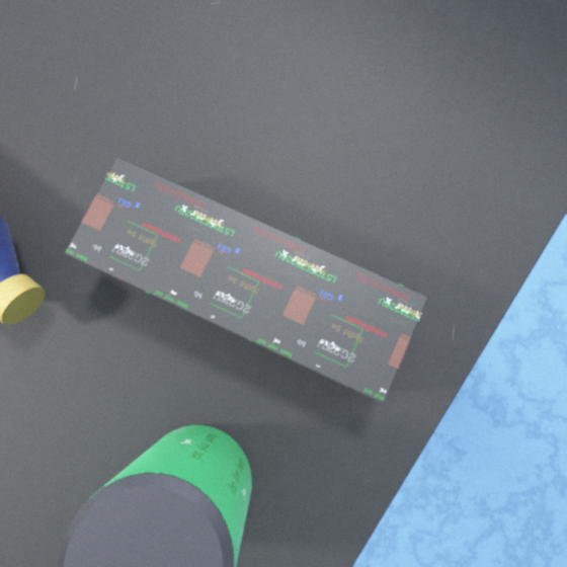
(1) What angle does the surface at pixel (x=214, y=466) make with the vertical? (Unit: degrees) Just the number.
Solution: 0
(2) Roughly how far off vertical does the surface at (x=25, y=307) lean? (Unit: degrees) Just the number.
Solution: 0
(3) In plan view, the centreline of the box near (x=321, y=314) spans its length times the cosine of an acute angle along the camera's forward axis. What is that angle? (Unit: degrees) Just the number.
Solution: 67
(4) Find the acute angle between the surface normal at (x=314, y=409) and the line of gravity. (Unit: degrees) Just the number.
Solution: 0
